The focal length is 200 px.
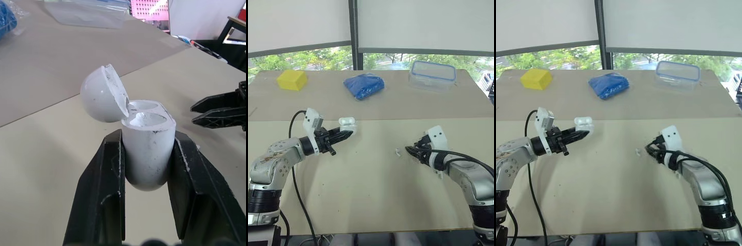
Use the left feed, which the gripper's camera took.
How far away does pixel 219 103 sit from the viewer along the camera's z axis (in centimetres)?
29.8

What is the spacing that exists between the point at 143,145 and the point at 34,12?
516 mm

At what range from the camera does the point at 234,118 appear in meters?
0.26

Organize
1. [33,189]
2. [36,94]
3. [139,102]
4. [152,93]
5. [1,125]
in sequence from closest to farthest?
[139,102]
[33,189]
[1,125]
[36,94]
[152,93]

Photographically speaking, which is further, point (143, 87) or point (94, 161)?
point (143, 87)

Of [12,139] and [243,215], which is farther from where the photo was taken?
[12,139]

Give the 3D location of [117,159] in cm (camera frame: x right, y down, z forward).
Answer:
(-0.2, 1.2, 6.9)

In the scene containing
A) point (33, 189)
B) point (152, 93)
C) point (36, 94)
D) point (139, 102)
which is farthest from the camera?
point (152, 93)

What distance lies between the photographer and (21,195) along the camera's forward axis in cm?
16.0

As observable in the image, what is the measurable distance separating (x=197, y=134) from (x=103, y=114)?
0.24 meters

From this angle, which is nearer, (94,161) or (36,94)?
(94,161)

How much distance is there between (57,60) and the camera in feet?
1.09

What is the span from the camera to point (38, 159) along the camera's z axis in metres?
0.19

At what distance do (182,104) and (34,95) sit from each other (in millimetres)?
227

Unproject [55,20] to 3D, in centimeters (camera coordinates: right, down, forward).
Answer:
(-15.5, -23.7, 46.5)

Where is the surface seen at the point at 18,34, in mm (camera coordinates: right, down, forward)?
(-186, -156, 358)

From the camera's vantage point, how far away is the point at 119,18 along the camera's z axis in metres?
0.53

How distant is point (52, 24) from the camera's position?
0.44 meters

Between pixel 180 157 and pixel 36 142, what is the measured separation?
17.0cm

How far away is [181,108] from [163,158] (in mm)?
267

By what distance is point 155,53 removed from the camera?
0.49 meters

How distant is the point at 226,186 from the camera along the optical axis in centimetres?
6.2

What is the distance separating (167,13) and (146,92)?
94.8cm
